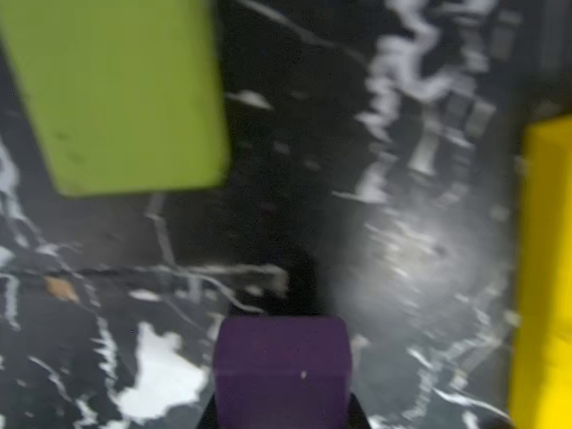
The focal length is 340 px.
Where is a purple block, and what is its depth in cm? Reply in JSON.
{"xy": [281, 359], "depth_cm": 7.2}
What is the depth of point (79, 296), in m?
0.093
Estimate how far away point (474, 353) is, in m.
0.100
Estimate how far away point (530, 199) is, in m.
0.076
